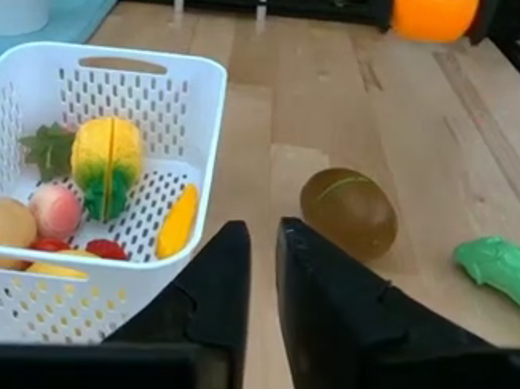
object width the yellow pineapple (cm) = 4.4
